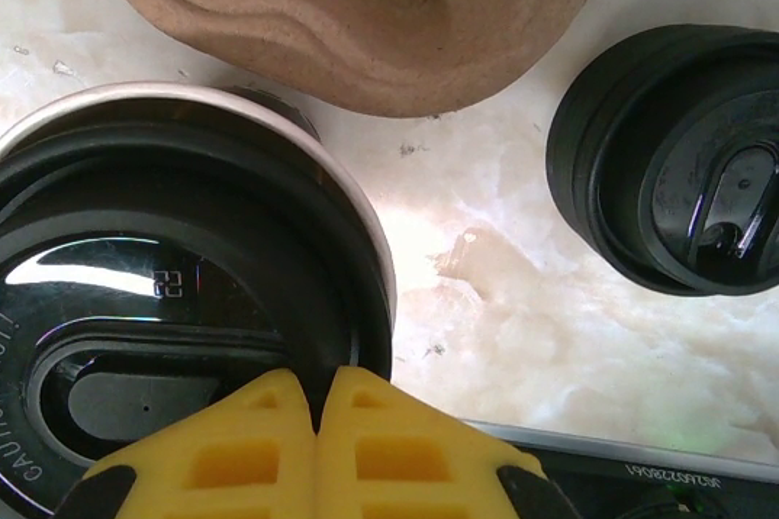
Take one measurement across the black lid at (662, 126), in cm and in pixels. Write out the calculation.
Physical size ≈ 8.8 cm
Endpoints: (662, 28), (662, 290)
Size in the image = 290 − 28 = 262 px
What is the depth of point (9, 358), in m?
0.100
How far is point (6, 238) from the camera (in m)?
0.088
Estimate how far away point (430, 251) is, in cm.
22.5
